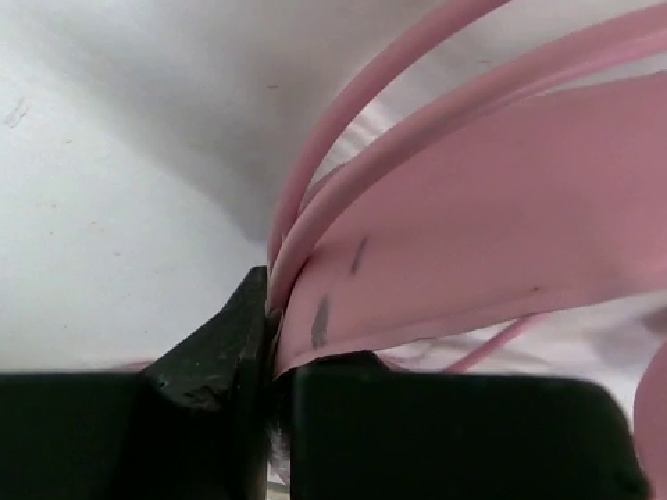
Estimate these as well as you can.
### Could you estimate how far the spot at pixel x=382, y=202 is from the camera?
97 millimetres

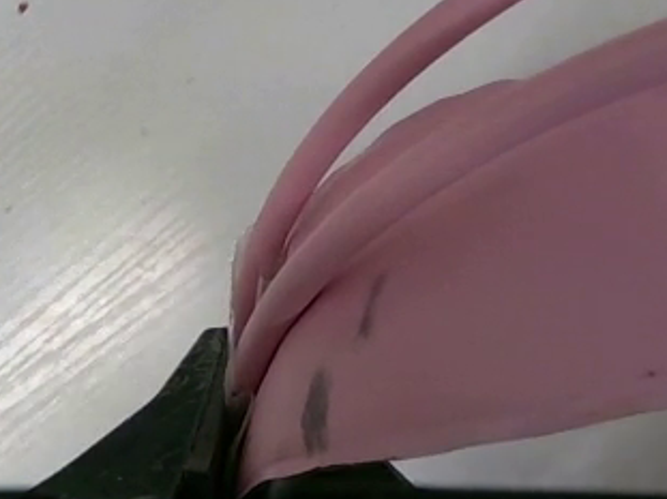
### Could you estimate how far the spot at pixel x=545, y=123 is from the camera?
92 millimetres

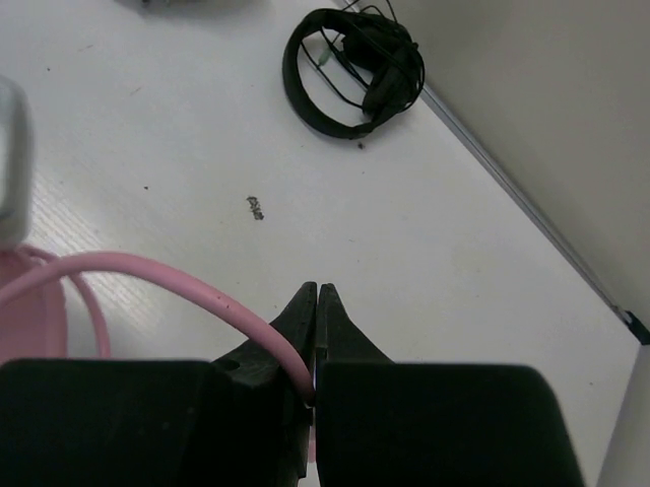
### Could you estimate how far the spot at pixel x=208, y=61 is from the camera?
458 millimetres

